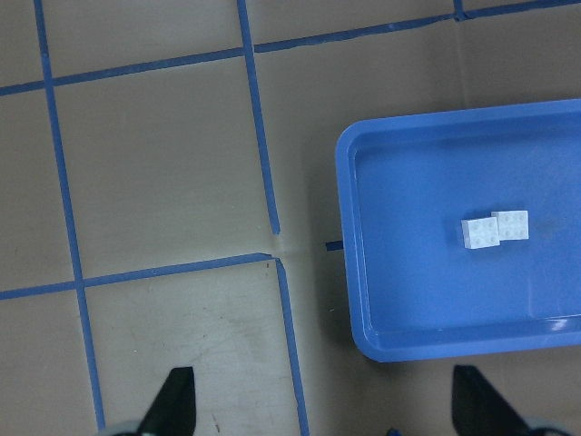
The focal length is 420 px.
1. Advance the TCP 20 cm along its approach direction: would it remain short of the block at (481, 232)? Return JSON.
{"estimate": true}
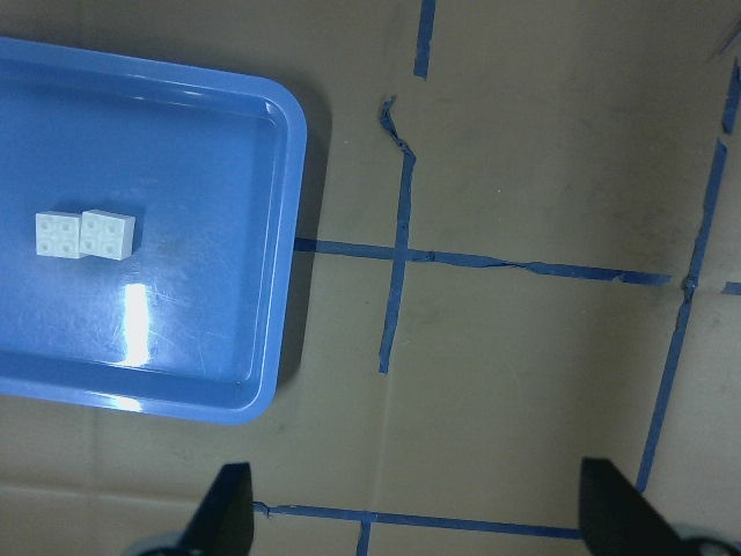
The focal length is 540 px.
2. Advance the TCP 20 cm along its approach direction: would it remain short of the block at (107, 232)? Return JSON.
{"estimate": true}
